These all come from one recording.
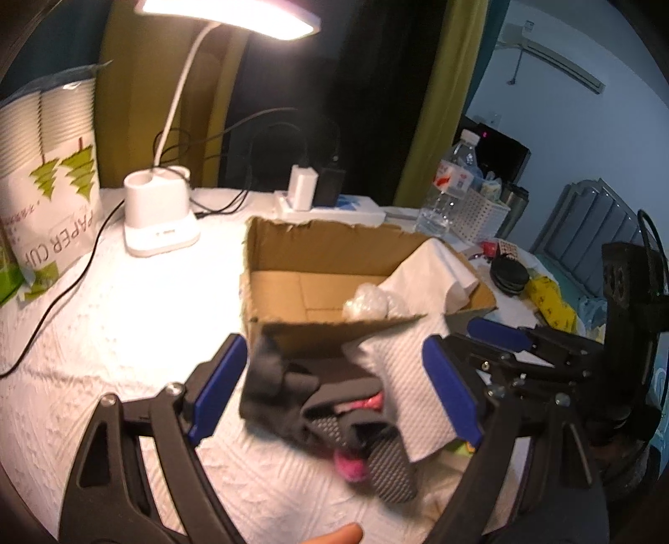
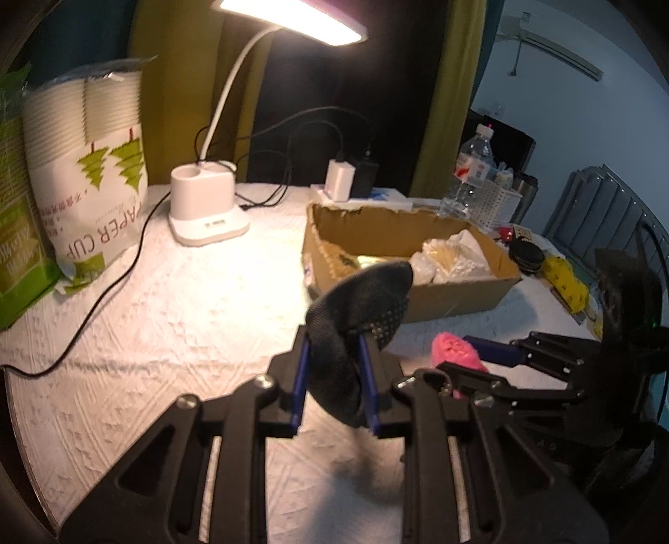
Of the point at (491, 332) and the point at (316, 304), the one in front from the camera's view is the point at (316, 304).
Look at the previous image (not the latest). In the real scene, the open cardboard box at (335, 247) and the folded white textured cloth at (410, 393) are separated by 17.9 cm, point to point.
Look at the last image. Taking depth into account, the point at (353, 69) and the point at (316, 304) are 88.1 cm apart.
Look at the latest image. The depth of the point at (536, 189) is 50.5 cm.
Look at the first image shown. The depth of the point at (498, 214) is 48.1 cm.
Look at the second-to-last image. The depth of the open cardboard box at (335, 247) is 29.1 cm.
